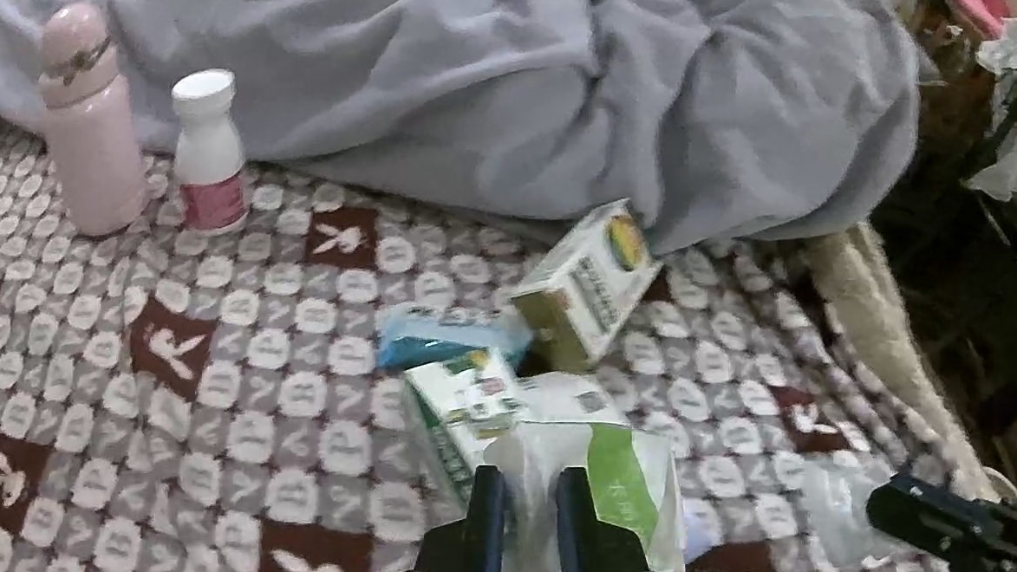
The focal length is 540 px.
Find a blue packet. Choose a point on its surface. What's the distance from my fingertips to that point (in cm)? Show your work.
Where the fingertips would meet: at (526, 497), depth ~ 13.1 cm
Blue packet: at (416, 333), depth ~ 27.3 cm
Forward = object depth - fingertip depth = 27.3 - 13.1 = 14.2 cm
Right of the fingertips ~ -5.7 cm
Down from the fingertips ~ -4.8 cm
Total distance = sqrt(forward**2 + right**2 + down**2) = sqrt(14.2**2 + (-5.7)**2 + (-4.8)**2) = 16.0 cm
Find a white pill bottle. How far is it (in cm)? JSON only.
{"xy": [210, 157], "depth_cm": 27.8}
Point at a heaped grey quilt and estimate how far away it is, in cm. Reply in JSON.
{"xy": [657, 23], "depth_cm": 29.1}
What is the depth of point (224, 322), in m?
0.279
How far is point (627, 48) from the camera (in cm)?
29.0
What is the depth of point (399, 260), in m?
0.334
